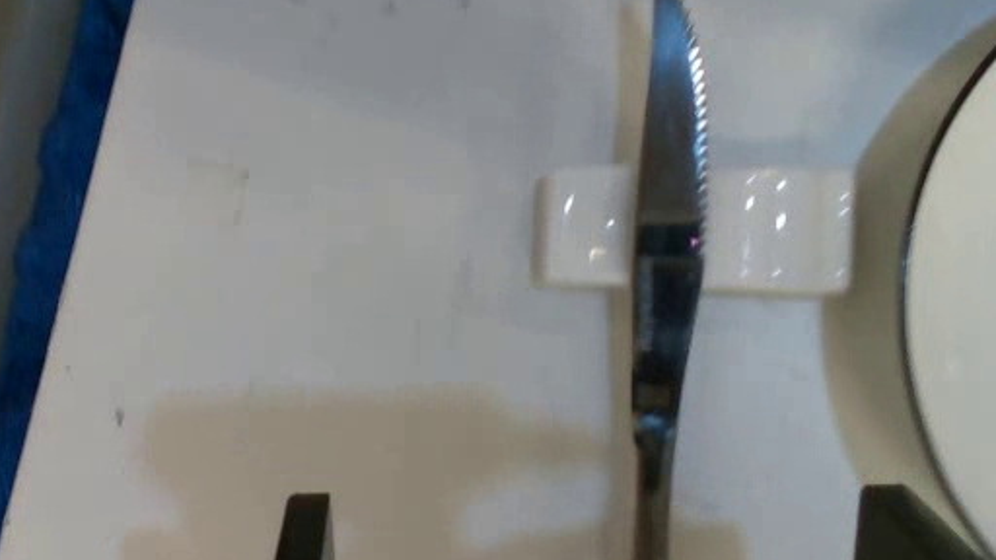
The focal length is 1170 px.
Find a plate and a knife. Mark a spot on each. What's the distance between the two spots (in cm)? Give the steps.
Plate: at (950, 240), depth ≈ 27.1 cm
Knife: at (670, 216), depth ≈ 29.0 cm
Gap in the image plane ≈ 5.9 cm
Depth gap = 29.0 - 27.1 = 1.9 cm
Distance = √(gap in the image plane² + depth gap²) = √(5.9² + 1.9²) = 6.2 cm
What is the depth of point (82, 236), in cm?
33.9
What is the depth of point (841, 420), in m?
0.299
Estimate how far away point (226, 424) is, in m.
0.329
